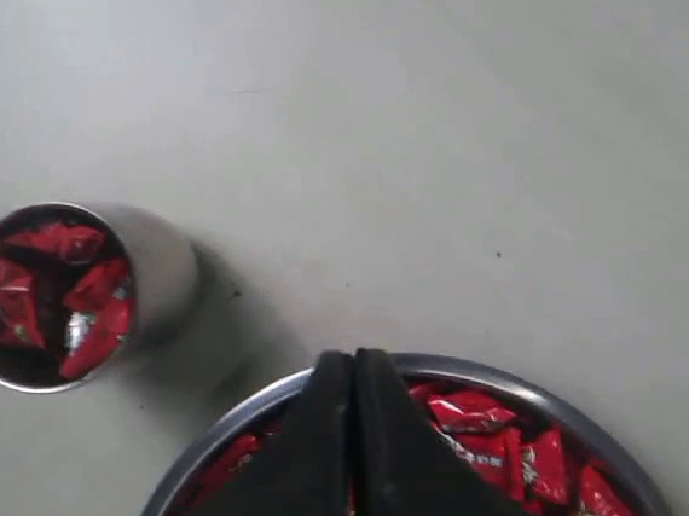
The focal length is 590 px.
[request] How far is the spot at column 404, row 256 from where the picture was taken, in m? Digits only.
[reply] 0.278
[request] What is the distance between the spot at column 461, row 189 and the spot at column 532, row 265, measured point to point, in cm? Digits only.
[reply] 4.8
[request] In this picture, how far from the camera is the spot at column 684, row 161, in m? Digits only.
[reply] 0.269
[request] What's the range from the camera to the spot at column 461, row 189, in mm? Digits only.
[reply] 277
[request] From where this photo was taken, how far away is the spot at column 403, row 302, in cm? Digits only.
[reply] 27.8
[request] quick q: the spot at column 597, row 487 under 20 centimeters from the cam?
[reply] No
